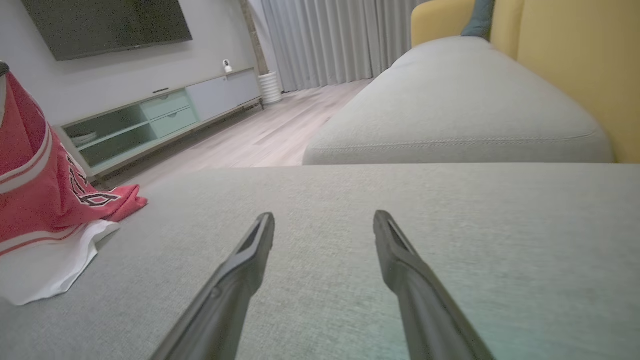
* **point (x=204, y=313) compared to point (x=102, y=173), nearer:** Point (x=204, y=313).
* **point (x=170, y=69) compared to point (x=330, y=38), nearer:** Point (x=170, y=69).
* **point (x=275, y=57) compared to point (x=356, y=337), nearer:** Point (x=356, y=337).
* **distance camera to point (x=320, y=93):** 3.2 m.
